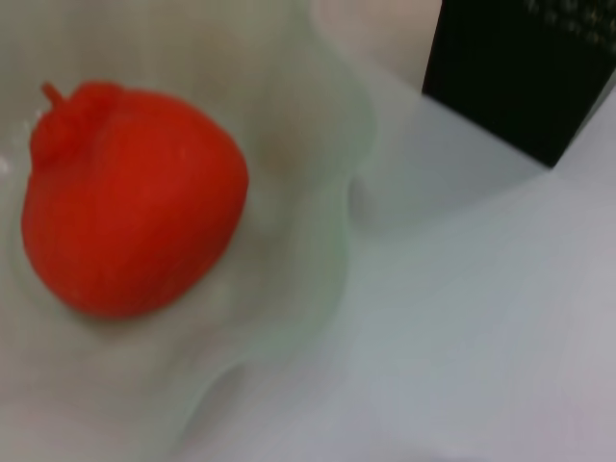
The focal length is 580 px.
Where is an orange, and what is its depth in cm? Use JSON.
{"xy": [130, 197], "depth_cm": 19.9}
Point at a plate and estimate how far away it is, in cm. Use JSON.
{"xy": [318, 270], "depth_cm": 25.6}
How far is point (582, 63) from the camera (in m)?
0.221
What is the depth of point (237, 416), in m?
0.230
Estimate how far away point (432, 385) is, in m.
0.233
